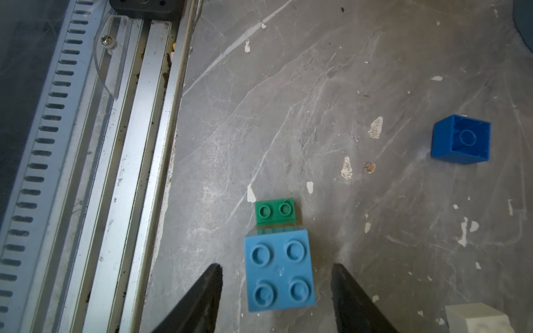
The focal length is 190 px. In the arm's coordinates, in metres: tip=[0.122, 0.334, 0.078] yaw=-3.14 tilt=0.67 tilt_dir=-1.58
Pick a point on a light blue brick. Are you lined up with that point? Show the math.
Light blue brick: pixel (278, 272)
Where the gripper would land if lowered vertically: (273, 274)
Error right in the image ≈ 0.002 m
Error up in the image ≈ 0.003 m
Image right, in the arm's axes = (cos(yaw), sin(yaw)) = (cos(-3.14), sin(-3.14)) = (-1.000, -0.002)
Image up, in the arm's axes = (-sin(yaw), cos(yaw)) = (0.002, -1.000)
Move = error right × image right + error up × image up = 0.002 × (-1.000, -0.002) + 0.003 × (0.002, -1.000) = (-0.002, -0.003) m
New position = tip + move = (0.122, 0.334) + (-0.002, -0.003) = (0.120, 0.331) m
Distance to move = √((-0.002)² + (-0.003)²) = 0.004 m
Lined up (within 0.02 m)? 0.004 < 0.02, so yes
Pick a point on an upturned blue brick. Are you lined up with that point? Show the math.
Upturned blue brick: pixel (461, 139)
Where the gripper would land if lowered vertically: (273, 274)
Error right in the image ≈ 0.159 m
Error up in the image ≈ 0.086 m
Image right, in the arm's axes = (cos(yaw), sin(yaw)) = (cos(-3.14), sin(-3.14)) = (-1.000, -0.002)
Image up, in the arm's axes = (-sin(yaw), cos(yaw)) = (0.002, -1.000)
Move = error right × image right + error up × image up = 0.159 × (-1.000, -0.002) + 0.086 × (0.002, -1.000) = (-0.159, -0.086) m
New position = tip + move = (0.122, 0.334) + (-0.159, -0.086) = (-0.037, 0.248) m
Distance to move = √((-0.159)² + (-0.086)²) = 0.181 m
Lined up (within 0.02 m)? 0.181 ≥ 0.02, so no
